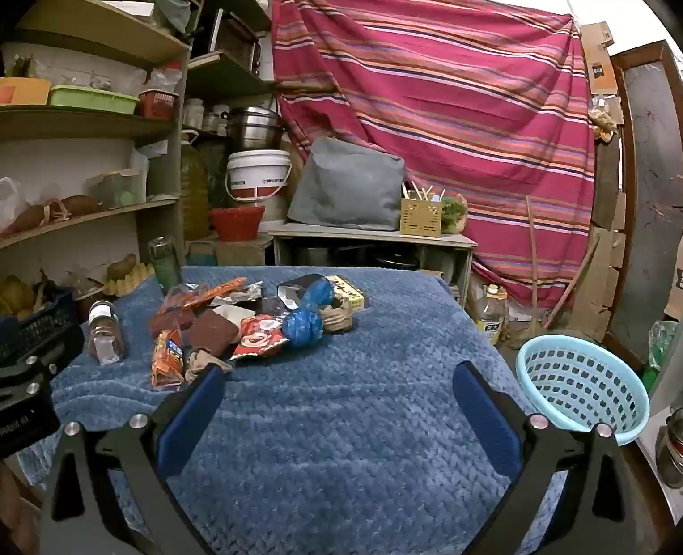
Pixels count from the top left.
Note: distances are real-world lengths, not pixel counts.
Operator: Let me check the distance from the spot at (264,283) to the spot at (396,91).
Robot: 1131 millimetres.
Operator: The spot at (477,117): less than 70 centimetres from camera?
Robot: Nope.
